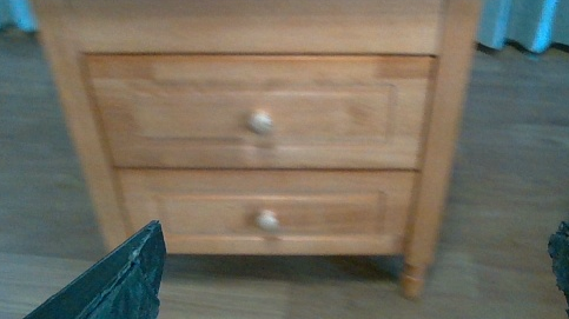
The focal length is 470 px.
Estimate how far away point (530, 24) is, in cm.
151.9
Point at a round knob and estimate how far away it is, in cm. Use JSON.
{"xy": [259, 121], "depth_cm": 52.0}
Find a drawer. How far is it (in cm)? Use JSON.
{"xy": [176, 112], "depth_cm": 52.4}
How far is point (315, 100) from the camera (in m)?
0.516
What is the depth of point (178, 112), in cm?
52.4
